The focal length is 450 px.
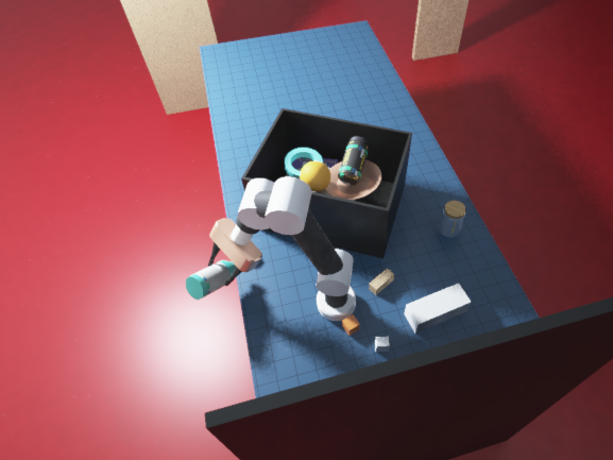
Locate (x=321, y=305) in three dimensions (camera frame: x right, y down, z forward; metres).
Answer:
(0.041, 0.197, 1.184)

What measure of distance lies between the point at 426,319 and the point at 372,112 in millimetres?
873

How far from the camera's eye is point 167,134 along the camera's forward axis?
2662 millimetres

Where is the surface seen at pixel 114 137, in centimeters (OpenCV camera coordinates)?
(-107.7, -52.2, 267.5)

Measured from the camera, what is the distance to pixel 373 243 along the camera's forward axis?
1.251 metres

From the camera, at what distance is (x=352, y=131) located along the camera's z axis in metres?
1.344

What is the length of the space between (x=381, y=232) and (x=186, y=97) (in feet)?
6.257

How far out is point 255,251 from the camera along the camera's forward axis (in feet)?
3.632

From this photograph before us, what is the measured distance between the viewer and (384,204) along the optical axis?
140.8 cm

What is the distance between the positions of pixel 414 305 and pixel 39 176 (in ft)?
7.294

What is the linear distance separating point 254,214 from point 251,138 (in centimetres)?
70.6

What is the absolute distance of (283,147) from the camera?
144.3cm

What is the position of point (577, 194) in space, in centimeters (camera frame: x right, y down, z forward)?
(137.3, -17.8, 218.1)

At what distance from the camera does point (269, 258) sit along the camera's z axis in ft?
4.349

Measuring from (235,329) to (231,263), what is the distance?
77.4 cm

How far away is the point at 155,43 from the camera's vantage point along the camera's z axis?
241.2cm

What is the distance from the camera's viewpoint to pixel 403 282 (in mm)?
1243
